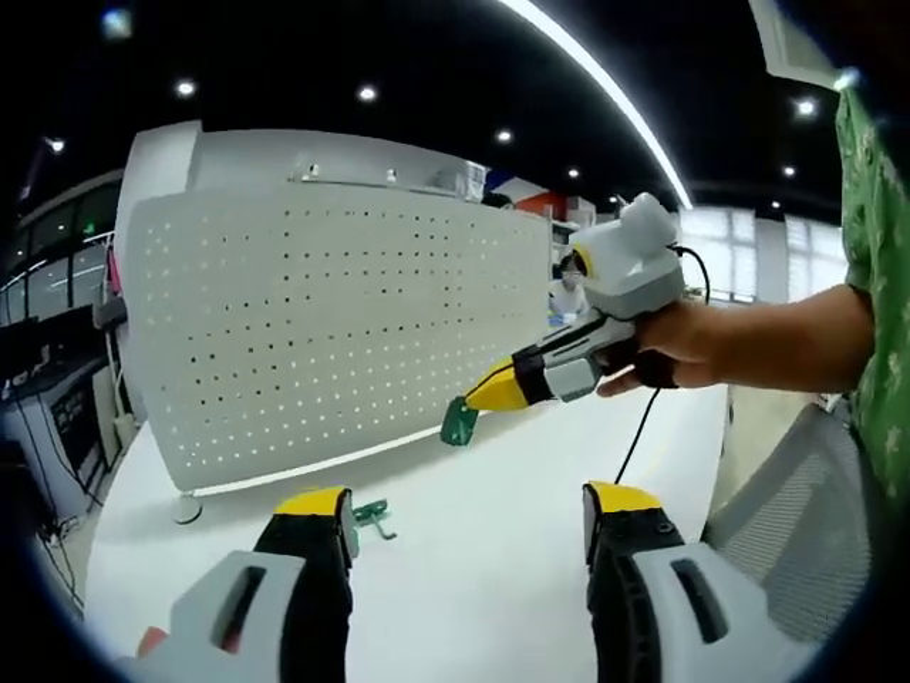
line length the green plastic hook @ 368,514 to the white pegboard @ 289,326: 23.1 centimetres.
